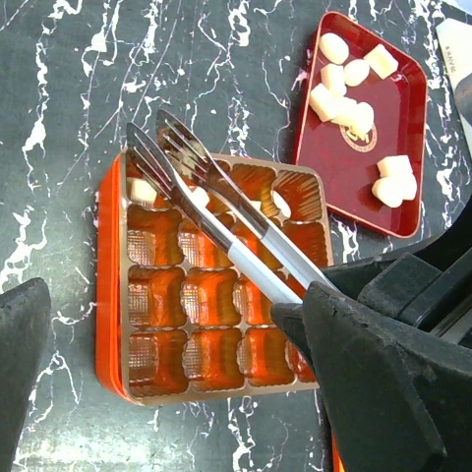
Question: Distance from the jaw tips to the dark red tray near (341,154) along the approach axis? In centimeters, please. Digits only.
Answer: 28.7

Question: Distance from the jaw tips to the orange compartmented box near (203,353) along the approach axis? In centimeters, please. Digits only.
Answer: 6.6

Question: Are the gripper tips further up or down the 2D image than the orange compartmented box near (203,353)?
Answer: up

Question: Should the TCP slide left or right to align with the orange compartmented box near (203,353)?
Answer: right

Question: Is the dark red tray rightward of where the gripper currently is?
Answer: yes

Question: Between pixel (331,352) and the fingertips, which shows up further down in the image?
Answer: pixel (331,352)

